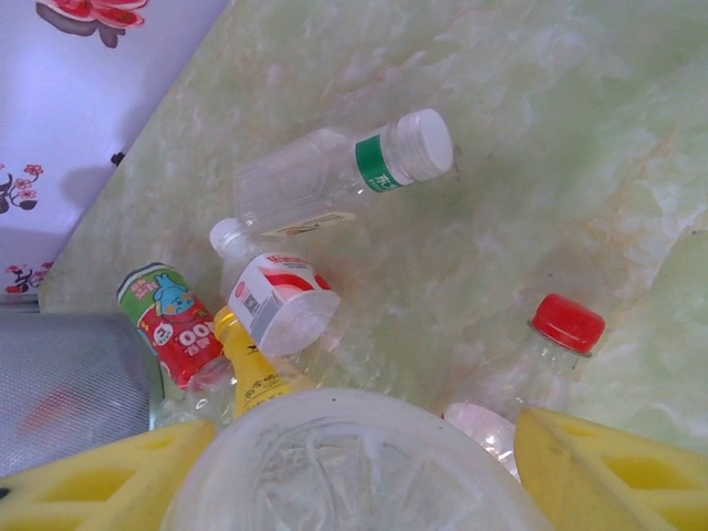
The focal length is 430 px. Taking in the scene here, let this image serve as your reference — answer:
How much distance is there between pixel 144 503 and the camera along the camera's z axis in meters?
0.066

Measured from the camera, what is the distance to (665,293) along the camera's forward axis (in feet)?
0.696

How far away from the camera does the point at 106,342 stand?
1.561ft

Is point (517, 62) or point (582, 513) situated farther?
point (517, 62)

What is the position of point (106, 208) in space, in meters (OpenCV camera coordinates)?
(-0.347, -0.080, 0.593)

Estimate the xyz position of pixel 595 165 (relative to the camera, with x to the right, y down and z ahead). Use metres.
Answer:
(0.130, -0.055, 0.232)

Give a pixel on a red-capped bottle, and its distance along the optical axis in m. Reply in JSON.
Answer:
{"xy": [559, 339], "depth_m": 0.200}

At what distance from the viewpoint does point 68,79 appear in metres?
0.465

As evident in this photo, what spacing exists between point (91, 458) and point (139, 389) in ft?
1.480

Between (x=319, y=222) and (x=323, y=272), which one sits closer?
(x=319, y=222)

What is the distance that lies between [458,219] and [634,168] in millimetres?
100

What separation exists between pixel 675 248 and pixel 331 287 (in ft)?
0.732

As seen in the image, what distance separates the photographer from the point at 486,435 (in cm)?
25.9

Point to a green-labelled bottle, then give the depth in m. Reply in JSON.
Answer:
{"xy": [332, 178], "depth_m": 0.280}

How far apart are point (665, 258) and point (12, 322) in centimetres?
56.4

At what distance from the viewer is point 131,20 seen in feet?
1.432

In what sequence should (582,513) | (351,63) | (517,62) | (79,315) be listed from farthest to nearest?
1. (79,315)
2. (351,63)
3. (517,62)
4. (582,513)

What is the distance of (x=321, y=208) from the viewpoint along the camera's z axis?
0.289 metres

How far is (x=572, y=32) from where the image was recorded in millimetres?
241
